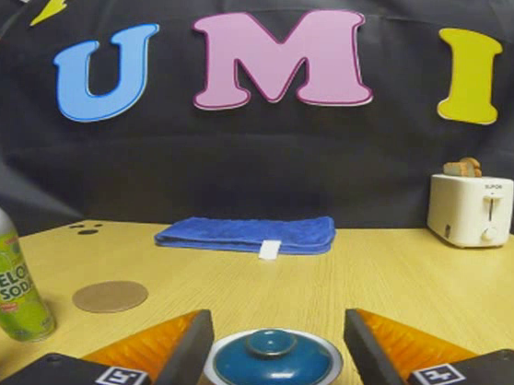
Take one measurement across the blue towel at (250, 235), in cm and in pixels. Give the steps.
True size ≈ 34.9 cm
Endpoints: (156, 236), (333, 235)
Apparent size = sqrt((333 - 156)^2 + (236 - 235)^2) = 177 px
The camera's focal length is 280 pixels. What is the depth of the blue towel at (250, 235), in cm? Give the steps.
Distance = focal length * true size / apparent size = 280 * 34.9 / 177 = 55.2 cm
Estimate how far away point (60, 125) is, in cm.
50.4
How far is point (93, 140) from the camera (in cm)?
56.7
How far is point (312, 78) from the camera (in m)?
0.493
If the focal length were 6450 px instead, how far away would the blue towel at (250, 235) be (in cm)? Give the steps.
Distance = focal length * true size / apparent size = 6450 * 34.9 / 177 = 1271.8 cm
